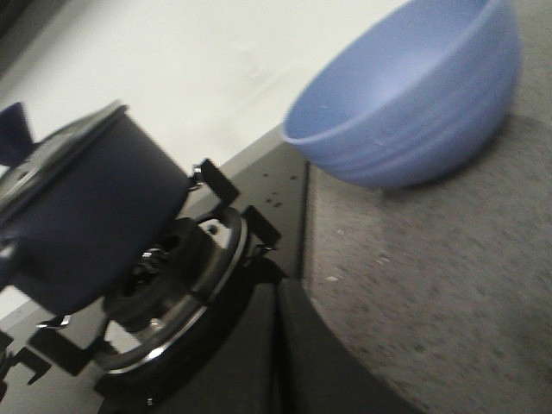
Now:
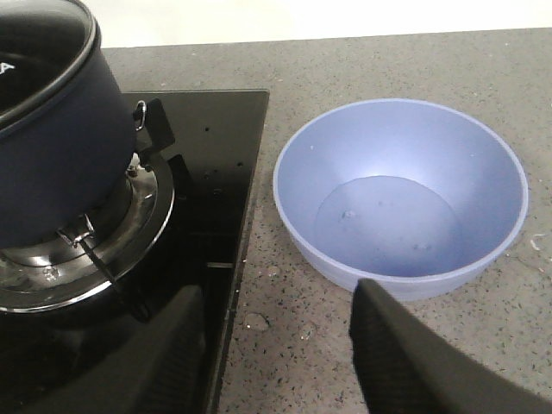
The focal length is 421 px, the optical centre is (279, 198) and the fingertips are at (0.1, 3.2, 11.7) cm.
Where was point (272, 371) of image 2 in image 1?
[357, 303]
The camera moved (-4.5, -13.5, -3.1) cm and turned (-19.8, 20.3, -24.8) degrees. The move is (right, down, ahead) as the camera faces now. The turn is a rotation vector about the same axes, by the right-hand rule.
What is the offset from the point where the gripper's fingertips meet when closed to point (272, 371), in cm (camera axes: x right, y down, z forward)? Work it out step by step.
Same point in image 1: (357, 303)
Lens distortion: small
Corrected for the turn = (357, 303) rotated by (19.8, -20.3, 24.8) degrees = (190, 149)
Parallax in y = 149 − 371 = -222 px
Pixels from centre = 149 − 198 = -49 px
Depth = (focal length × move down − pixels from centre × move ahead) / parallax = (421 × (-13.5) − (-49) × (-3.1)) / (-222) = (-5683.5 − 151.9) / (-222) = -5835.4 / (-222) = 26.3 cm
Right of the camera = (x − centre x) × depth / focal length = (272 − 279) × 26.3 / 421 = -0.4 cm
Down from the camera = (y − centre y) × depth / focal length = (371 − 198) × 26.3 / 421 = 10.8 cm
Offset = (right, down, depth) − fingertips = (-0.4, 10.8, 26.3) − (0.1, 3.2, 11.7) = (-0.5, 7.6, 14.6) cm
If I closed now, would that point be between the fingertips? no
